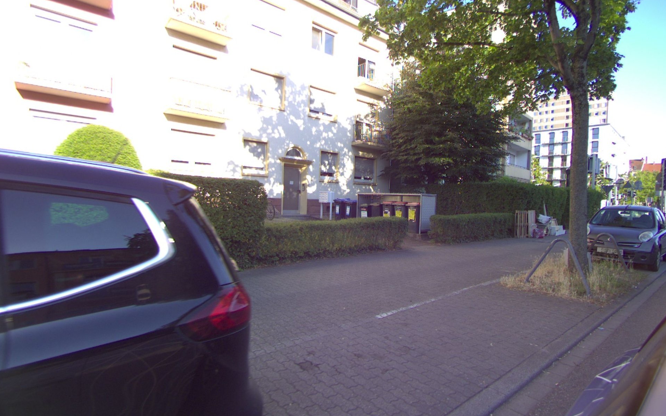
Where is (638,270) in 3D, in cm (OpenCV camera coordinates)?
(674, 133, 773)

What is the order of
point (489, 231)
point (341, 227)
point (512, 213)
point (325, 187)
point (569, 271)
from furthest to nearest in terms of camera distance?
point (325, 187) > point (512, 213) > point (489, 231) > point (341, 227) > point (569, 271)

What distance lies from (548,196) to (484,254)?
9837mm

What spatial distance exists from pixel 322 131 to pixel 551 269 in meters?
12.1

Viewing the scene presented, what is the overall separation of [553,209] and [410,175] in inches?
284

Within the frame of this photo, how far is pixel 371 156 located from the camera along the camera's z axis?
1968 cm

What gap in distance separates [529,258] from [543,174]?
77.1 metres

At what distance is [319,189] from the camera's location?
17.2m

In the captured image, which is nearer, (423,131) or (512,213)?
(512,213)

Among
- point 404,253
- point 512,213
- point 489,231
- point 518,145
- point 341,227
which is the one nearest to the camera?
point 341,227

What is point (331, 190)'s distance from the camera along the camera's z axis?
1601 cm

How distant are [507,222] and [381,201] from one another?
532cm

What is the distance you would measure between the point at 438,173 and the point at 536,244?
27.4 feet

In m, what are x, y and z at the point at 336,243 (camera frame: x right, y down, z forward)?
(0.09, 0.89, 9.10)

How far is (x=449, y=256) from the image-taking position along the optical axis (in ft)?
28.6

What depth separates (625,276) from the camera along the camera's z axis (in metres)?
6.95

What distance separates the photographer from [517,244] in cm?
1178

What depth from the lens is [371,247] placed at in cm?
949

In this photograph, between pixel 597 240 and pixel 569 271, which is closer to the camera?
pixel 569 271

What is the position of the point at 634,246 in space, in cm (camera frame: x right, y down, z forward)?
(712, 88, 826)

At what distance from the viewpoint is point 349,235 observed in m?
8.76

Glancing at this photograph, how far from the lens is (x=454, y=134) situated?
611 inches

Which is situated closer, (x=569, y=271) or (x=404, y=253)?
(x=569, y=271)
